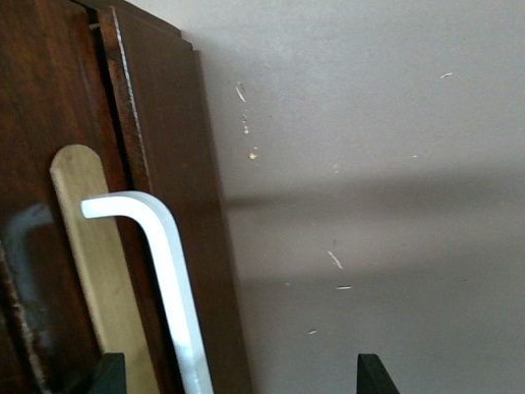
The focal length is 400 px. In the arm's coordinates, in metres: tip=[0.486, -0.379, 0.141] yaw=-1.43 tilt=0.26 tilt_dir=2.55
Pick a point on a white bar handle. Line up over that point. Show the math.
White bar handle: at (167, 302)
Going straight down, the gripper lands at: (286, 241)
Error right in the picture ≈ -0.030 m
Error up in the picture ≈ 0.026 m (measured parallel to the ground, though from here the point appears below the landing spot)
Picture right, in the arm's axes = (cos(yaw), sin(yaw)) = (cos(-1.43), sin(-1.43)) = (0.140, -0.990)
Picture up, in the arm's axes = (-sin(yaw), cos(yaw)) = (0.990, 0.140)
Move = error right × picture right + error up × picture up = -0.030 × (0.140, -0.990) + 0.026 × (0.990, 0.140) = (0.022, 0.033) m
New position = tip + move = (0.486, -0.379) + (0.022, 0.033) = (0.508, -0.346) m
Length of the move = √(0.022² + 0.033²) = 0.040 m
Lined up before moving (within 0.02 m)? 0.040 ≥ 0.02, so no
